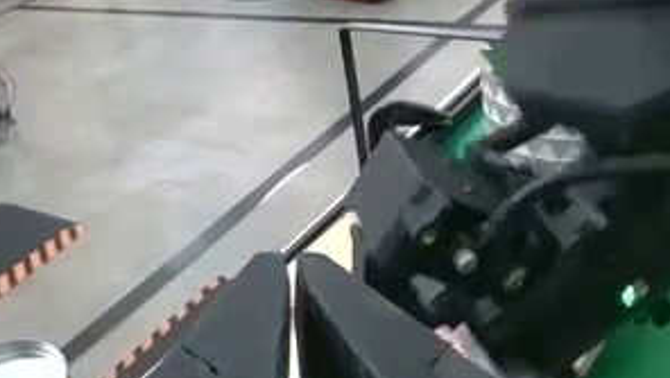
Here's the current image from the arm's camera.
### Find the depth of point (x=78, y=238). Reply in plain English.
It's 2.32 meters away.

### Compute the depth difference, point (x=123, y=78) minus point (x=105, y=134). Reply in plain English.
0.52 meters more distance.

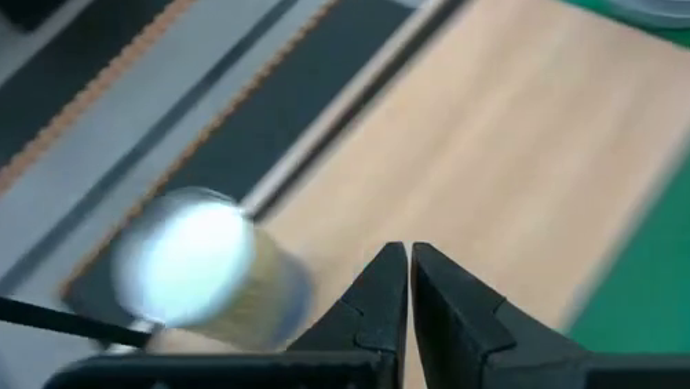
### Find the depth of point (x=620, y=17). Reply in plain English.
It's 0.38 meters away.

### Compute the depth difference, point (x=84, y=180) minus point (x=631, y=166). Reply in plain English.
1.33 meters more distance.

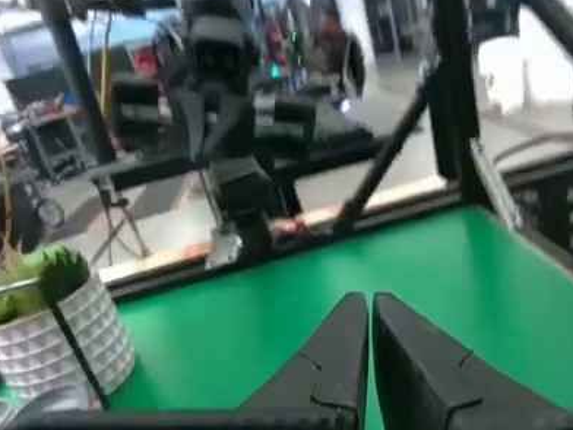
### Find the depth of point (x=151, y=266). Reply in plain English.
It's 0.85 meters away.

### Compute the depth difference, point (x=478, y=240) minus point (x=461, y=299). Reply in plain English.
0.11 meters more distance.

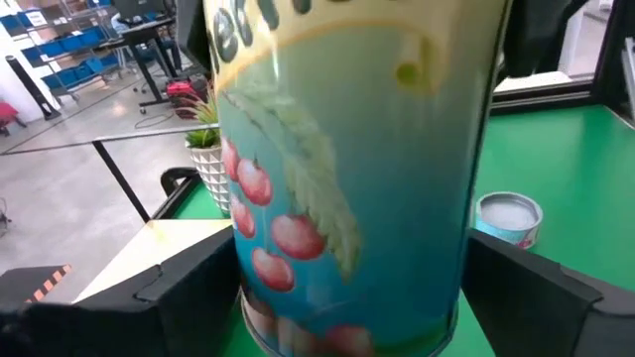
### Find the depth of point (x=71, y=43). Reply in plain English.
It's 4.97 meters away.

### Compute the depth difference, point (x=20, y=152) minus point (x=188, y=48). Reply in plain English.
3.89 meters more distance.

